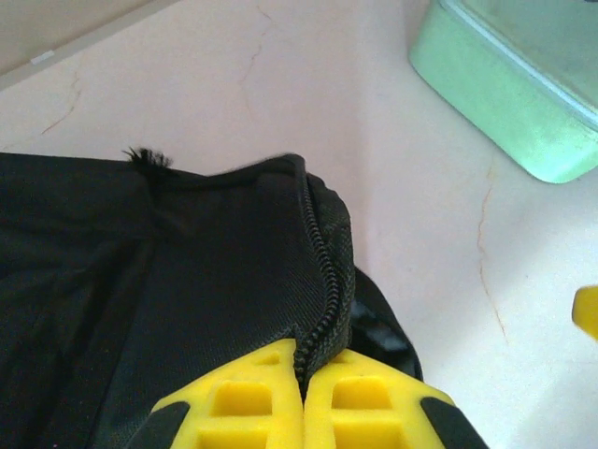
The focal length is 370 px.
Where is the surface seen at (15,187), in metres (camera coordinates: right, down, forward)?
(-0.229, -0.028, 0.293)

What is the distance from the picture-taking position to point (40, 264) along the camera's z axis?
286mm

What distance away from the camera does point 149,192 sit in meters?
0.307

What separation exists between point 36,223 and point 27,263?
33 millimetres

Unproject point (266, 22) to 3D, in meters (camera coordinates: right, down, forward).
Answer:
(-0.038, -0.228, 0.418)

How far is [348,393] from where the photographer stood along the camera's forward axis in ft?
0.236

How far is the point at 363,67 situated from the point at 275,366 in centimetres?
38.8

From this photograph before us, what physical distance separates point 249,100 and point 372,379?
34.8 cm

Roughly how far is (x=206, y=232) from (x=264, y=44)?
0.784 feet

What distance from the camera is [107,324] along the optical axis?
0.897 ft

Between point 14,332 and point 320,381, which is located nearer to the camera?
point 320,381

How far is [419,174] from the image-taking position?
1.170ft

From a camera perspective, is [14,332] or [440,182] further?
[440,182]

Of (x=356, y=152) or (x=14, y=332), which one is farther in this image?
(x=356, y=152)

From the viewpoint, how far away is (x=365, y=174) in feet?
1.157

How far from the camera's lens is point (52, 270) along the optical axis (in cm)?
28.4

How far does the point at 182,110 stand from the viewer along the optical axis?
0.366 meters

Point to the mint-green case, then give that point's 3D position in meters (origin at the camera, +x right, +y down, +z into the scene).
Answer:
(505, 104), at (0.189, -0.109, 0.335)
